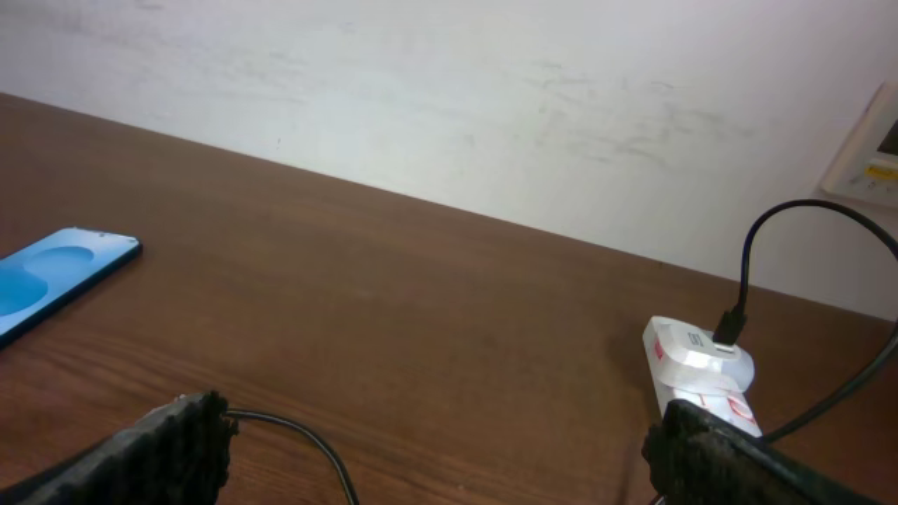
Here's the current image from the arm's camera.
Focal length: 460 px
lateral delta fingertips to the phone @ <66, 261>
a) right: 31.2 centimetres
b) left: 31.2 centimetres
b) left: 31.2 centimetres
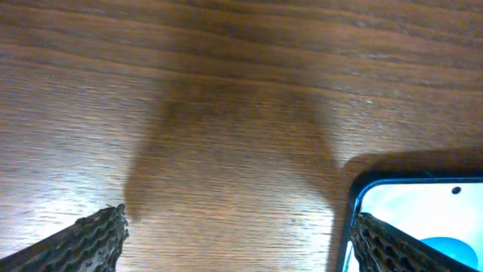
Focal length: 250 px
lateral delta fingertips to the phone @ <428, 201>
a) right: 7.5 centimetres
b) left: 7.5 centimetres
a) right: 7.5 centimetres
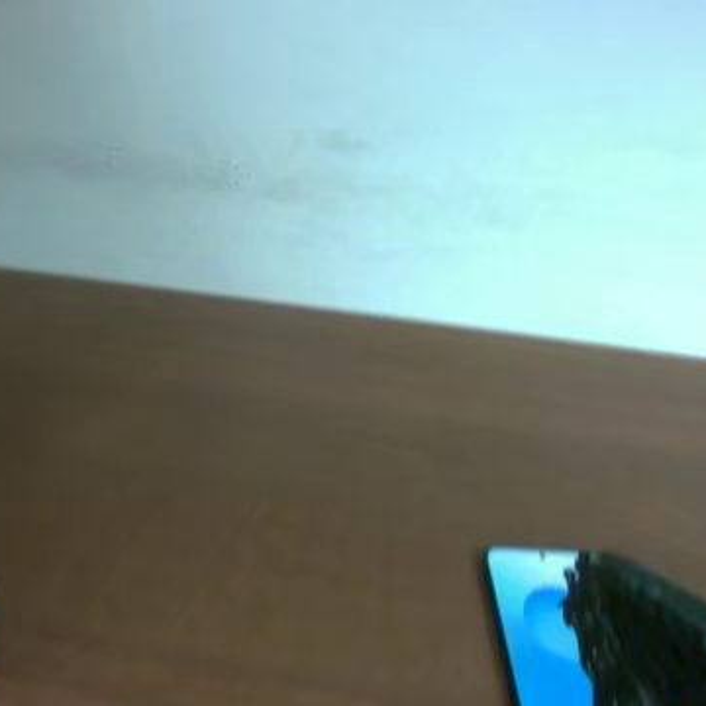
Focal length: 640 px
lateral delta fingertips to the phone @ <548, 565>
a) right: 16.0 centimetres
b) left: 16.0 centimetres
a) right: 16.0 centimetres
